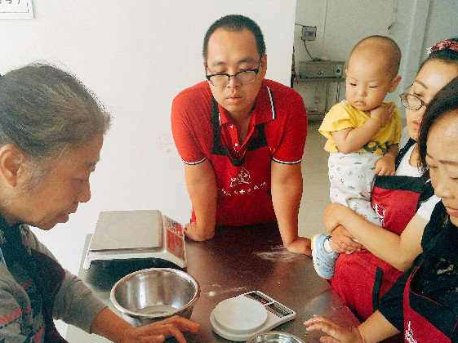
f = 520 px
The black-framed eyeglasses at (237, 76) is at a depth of 1.464 m.
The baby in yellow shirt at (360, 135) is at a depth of 1.574 m.
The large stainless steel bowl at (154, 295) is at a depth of 1.331 m.
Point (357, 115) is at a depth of 1.616 m.
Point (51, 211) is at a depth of 1.053 m.
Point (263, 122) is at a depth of 1.606 m.
